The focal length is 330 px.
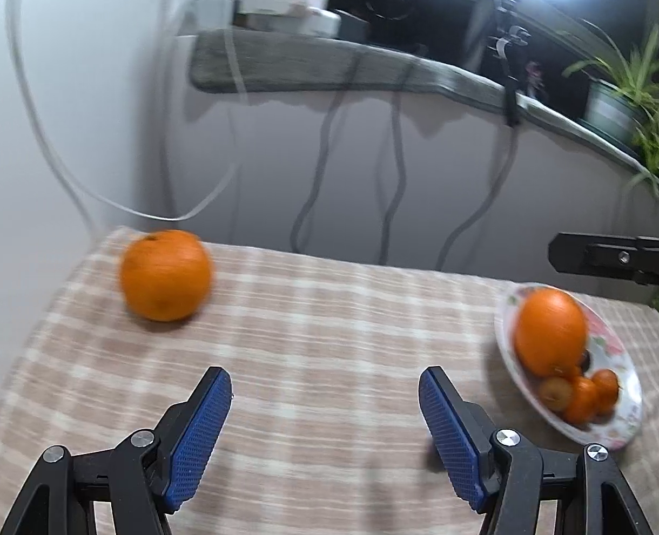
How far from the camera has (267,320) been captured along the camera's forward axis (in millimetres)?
241

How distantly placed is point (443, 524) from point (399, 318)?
16.4 cm

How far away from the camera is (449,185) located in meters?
0.452

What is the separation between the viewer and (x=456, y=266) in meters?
0.543

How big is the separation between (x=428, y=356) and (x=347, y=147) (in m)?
0.294

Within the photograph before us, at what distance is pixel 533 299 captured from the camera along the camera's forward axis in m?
0.222

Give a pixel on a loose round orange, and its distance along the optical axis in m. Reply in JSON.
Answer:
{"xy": [166, 275], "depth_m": 0.199}

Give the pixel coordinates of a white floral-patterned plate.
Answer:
(618, 358)

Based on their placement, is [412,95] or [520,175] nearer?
[412,95]

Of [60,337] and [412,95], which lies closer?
[60,337]

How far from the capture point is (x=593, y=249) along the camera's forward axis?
11.4cm

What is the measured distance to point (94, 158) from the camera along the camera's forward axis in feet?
0.837

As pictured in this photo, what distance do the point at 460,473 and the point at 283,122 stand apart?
1.366ft

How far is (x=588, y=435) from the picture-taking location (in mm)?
165

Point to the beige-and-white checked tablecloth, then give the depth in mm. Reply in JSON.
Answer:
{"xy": [310, 315], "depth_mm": 252}

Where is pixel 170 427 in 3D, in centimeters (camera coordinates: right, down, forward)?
(-4.3, 4.3, 7.5)

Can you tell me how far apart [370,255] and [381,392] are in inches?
13.36

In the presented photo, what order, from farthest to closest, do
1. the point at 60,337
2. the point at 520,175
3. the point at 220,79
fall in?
the point at 520,175
the point at 220,79
the point at 60,337

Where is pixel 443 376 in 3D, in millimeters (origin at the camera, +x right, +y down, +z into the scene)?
(39, 37, 105)

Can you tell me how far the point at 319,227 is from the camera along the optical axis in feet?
1.636
